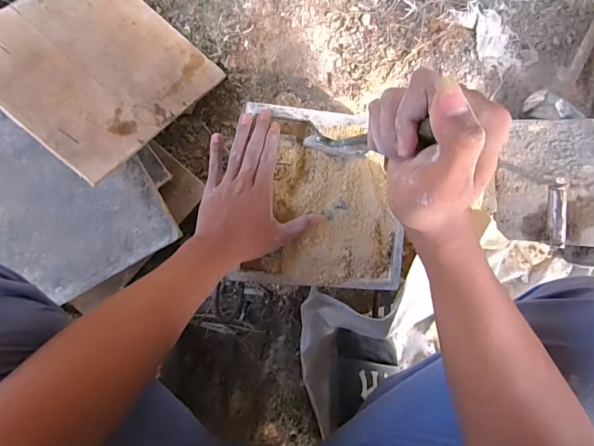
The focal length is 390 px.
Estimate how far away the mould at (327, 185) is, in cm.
51.8
